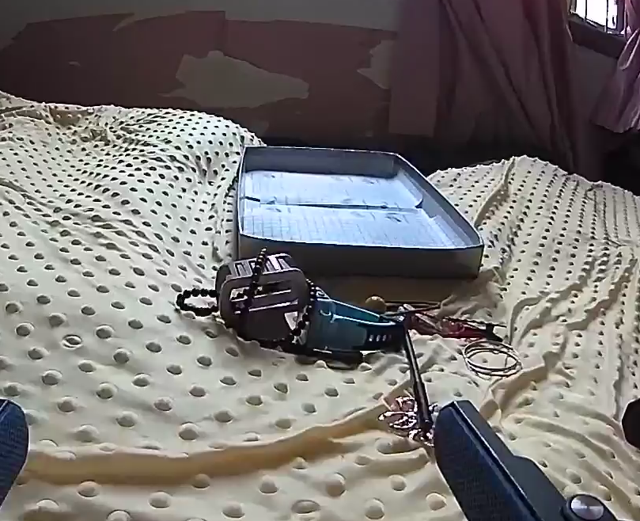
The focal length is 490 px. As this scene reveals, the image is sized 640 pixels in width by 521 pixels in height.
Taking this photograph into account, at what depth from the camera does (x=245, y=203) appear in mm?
607

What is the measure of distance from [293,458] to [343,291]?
0.23 metres

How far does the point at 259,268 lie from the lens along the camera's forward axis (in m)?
0.32

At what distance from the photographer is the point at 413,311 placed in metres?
0.38

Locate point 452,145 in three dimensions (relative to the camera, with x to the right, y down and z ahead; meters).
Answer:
(0.403, -0.337, 1.390)

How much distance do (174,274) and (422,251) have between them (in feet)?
0.74

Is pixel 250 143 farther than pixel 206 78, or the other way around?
pixel 206 78

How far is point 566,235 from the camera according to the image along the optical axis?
1.949ft

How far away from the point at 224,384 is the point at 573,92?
1370mm

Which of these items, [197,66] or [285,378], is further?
[197,66]

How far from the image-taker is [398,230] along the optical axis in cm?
56.4

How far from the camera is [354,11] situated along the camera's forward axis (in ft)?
4.23

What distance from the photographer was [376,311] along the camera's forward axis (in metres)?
0.39

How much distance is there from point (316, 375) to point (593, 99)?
159.8cm

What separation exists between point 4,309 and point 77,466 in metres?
0.13

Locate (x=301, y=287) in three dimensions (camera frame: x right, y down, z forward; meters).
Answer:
(-0.012, 0.019, 0.335)

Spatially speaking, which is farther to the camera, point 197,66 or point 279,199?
point 197,66

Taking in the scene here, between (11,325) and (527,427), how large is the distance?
31.7cm

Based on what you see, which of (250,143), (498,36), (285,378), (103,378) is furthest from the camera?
(498,36)

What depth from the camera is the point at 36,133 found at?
0.62 metres

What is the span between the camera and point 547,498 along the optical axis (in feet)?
0.24

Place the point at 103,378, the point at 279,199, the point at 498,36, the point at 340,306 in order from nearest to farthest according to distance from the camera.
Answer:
the point at 103,378 < the point at 340,306 < the point at 279,199 < the point at 498,36

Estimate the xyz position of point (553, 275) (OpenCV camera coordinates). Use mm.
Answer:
(273, 16, 521)
